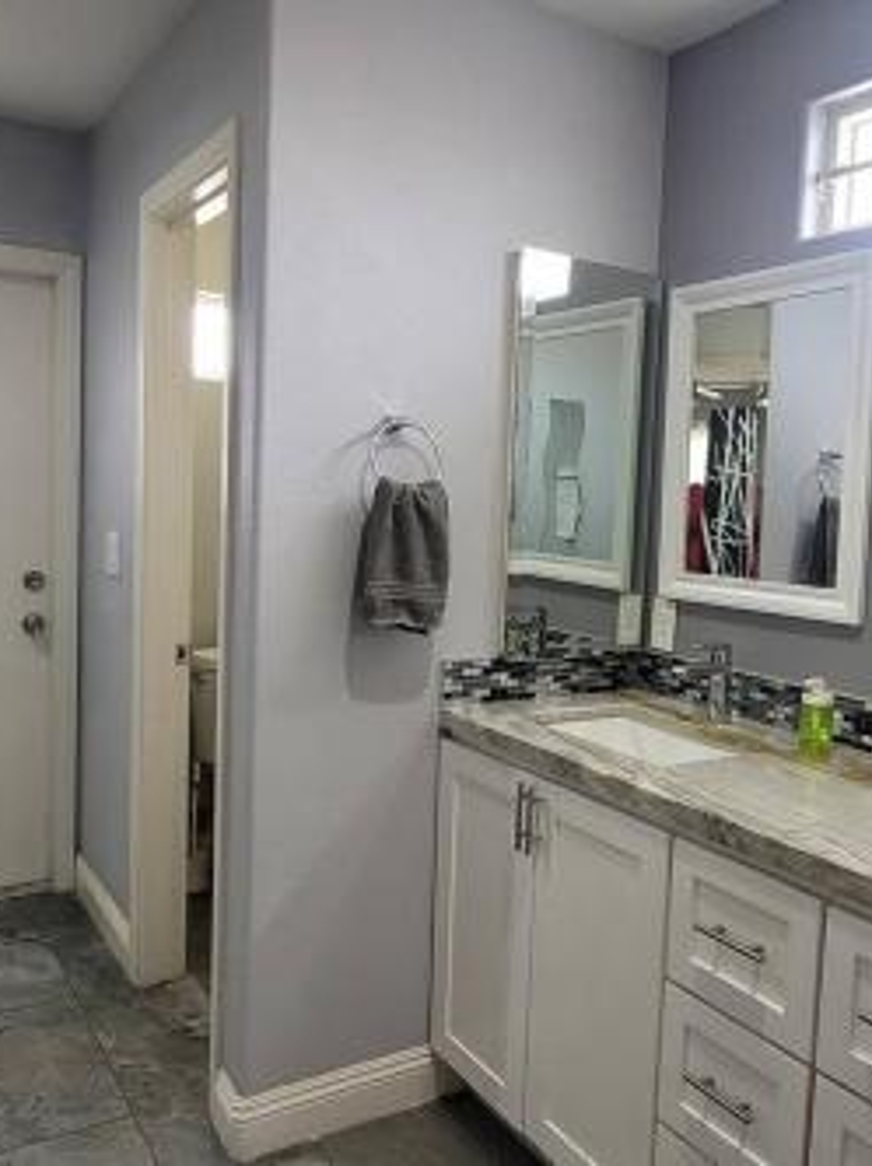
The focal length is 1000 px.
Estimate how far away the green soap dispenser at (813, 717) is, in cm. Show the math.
Opposite edges: (817, 677), (814, 759)
Physical size ≈ 16.7 cm
Size in the image = √((817 − 814)² + (759 − 677)²) = 82 px
Depth = focal length × physical size / size in the image = 1000 × 16.7 / 82 = 203.7 cm
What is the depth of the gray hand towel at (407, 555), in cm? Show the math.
Opposite edges: (411, 481), (396, 630)
Physical size ≈ 31.9 cm
Size in the image = √((411 − 396)² + (630 − 481)²) = 150 px
Depth = focal length × physical size / size in the image = 1000 × 31.9 / 150 = 212.7 cm
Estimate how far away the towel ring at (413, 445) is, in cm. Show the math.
Opposite edges: (381, 417), (440, 500)
Physical size ≈ 22.1 cm
Size in the image = √((440 − 381)² + (500 − 417)²) = 102 px
Depth = focal length × physical size / size in the image = 1000 × 22.1 / 102 = 216.7 cm
